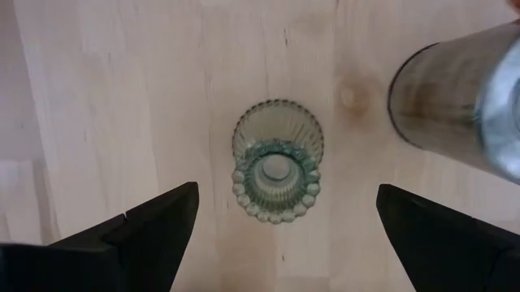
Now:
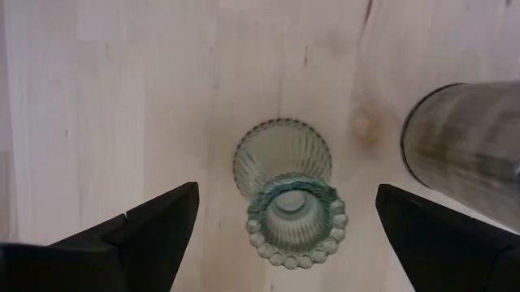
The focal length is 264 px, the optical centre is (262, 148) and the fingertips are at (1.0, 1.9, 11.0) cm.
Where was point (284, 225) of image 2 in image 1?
[272, 190]
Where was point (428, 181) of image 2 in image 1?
[420, 142]
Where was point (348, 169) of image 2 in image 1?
[340, 140]
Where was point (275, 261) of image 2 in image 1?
[262, 217]
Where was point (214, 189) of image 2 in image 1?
[218, 175]
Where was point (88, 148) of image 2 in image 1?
[105, 149]
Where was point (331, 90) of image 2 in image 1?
[313, 67]
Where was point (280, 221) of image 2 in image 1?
[268, 187]
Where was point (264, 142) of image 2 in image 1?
[256, 123]
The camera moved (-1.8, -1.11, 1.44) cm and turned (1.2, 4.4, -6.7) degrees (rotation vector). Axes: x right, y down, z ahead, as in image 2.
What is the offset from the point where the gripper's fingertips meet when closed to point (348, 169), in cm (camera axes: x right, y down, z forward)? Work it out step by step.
Same point in image 1: (340, 140)
Lens distortion: small
Corrected for the turn = (340, 140) rotated by (-1.2, -4.4, 6.7) degrees = (319, 153)
Parallax in x = 319 - 348 = -29 px
Pixels from centre = 319 - 262 = 57 px
Depth = (focal length * move right - pixels from centre * move ahead) / parallax = (264 * (-1.8) - 57 * 1.44) / (-29) = (-475.2 - 82.08) / (-29) = -557.28 / (-29) = 19.2 cm
Right of the camera = (x - centre x) * depth / focal length = (348 - 262) * 19.2 / 264 = 6.3 cm
Down from the camera = (y - centre y) * depth / focal length = (169 - 148) * 19.2 / 264 = 1.5 cm
From the fingertips = (right, down, depth) - fingertips = (6.3, 1.5, 19.2) - (1.0, 1.9, 11.0) = (5.3, -0.4, 8.2) cm
Between the fingers? no
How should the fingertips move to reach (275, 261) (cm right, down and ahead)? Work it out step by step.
Same point in image 1: (262, 217)
Lens distortion: small
Corrected for the turn = (262, 217) rotated by (-1.2, -4.4, 6.7) degrees = (233, 222)
Parallax in x = 233 - 275 = -42 px
Pixels from centre = 233 - 262 = -29 px
Depth = (focal length * move right - pixels from centre * move ahead) / parallax = (264 * (-1.8) - (-29) * 1.44) / (-42) = (-475.2 - (-41.76)) / (-42) = -433.44 / (-42) = 10.3 cm
Right of the camera = (x - centre x) * depth / focal length = (275 - 262) * 10.3 / 264 = 0.5 cm
Down from the camera = (y - centre y) * depth / focal length = (261 - 148) * 10.3 / 264 = 4.4 cm
From the fingertips = (right, down, depth) - fingertips = (0.5, 4.4, 10.3) - (1.0, 1.9, 11.0) = (-0.5, 2.5, -0.7) cm
Between the fingers? no
